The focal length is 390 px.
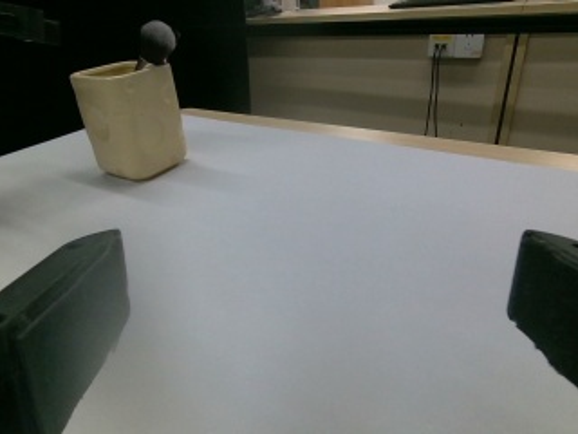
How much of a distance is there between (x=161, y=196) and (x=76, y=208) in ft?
0.264

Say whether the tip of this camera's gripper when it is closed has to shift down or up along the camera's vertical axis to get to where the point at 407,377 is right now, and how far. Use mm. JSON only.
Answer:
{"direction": "down", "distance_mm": 70}

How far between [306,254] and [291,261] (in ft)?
0.041

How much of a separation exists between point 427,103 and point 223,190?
4.149ft

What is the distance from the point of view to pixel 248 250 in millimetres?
290

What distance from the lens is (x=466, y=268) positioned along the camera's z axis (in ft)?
0.833

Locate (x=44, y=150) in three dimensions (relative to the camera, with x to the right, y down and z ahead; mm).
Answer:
(-337, -91, 530)

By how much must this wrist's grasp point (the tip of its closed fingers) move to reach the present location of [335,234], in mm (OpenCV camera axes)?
(28, 7, 188)

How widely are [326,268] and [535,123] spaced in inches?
53.99

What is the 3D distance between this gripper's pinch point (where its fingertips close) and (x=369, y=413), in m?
0.105

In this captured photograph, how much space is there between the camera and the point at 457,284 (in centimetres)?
24.2

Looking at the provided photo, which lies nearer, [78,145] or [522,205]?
[522,205]

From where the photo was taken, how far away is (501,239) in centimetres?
27.8

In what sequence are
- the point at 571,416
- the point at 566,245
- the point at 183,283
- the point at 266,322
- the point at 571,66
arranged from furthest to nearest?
the point at 571,66 > the point at 183,283 > the point at 266,322 > the point at 571,416 > the point at 566,245

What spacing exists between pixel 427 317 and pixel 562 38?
1354mm

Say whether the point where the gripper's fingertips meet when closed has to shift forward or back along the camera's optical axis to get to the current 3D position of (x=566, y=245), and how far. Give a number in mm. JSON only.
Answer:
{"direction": "back", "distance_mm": 34}

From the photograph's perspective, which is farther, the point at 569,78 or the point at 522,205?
the point at 569,78

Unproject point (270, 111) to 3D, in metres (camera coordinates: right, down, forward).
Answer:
(-0.087, -0.480, 1.782)

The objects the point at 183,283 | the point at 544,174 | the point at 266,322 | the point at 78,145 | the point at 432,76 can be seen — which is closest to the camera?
the point at 266,322

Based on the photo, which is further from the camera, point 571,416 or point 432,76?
point 432,76

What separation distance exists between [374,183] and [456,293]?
0.156 m

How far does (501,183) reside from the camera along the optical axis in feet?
1.150

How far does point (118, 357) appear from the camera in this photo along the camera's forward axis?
21.0 centimetres

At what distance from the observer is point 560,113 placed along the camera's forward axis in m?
1.273

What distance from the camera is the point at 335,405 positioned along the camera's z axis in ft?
0.583

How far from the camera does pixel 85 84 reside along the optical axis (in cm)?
37.1

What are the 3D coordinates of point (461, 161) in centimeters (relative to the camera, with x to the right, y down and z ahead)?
(17.3, -5.5, 39.8)
